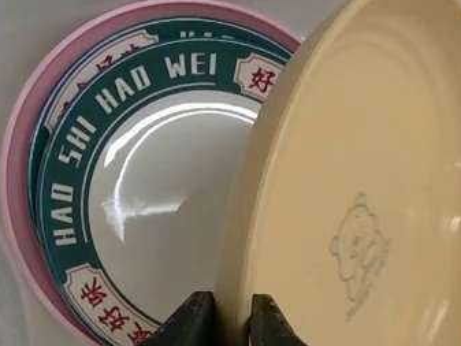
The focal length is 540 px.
**To make the centring error on the yellow plate near 361,211 worse, should the camera be rotated left or right?**
Left

**Would the pink plate near 118,19 appear on the left or right if this photo were shown mirrored?**
Right

**If a pan meant to centre the yellow plate near 361,211 went the right way but far too far, which edge of the view would the yellow plate near 361,211 drift toward, left or right?**
Left

